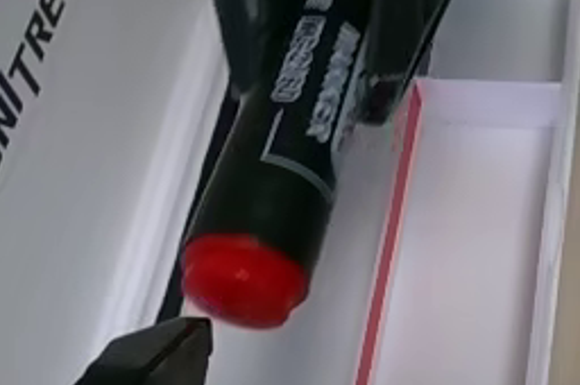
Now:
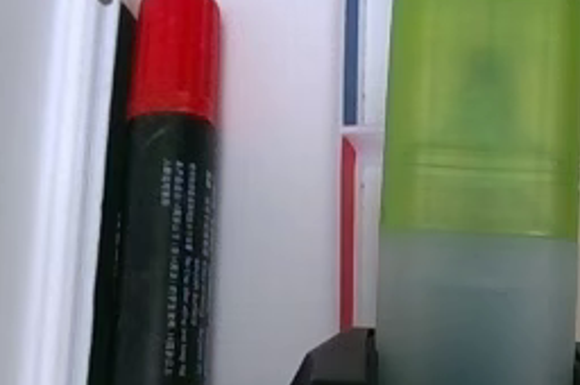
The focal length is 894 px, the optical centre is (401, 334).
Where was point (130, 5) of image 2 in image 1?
out of view
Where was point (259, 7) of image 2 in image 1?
out of view
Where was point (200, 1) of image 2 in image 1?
out of view
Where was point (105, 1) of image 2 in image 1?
out of view
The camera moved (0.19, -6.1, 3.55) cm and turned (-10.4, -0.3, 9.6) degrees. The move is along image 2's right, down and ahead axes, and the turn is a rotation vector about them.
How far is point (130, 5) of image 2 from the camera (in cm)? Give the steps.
Same point in image 1: out of view, so can't triangulate
Depth ≈ 18.5 cm
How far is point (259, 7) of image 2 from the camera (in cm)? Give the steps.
Same point in image 1: out of view, so can't triangulate
Depth ≈ 18.6 cm
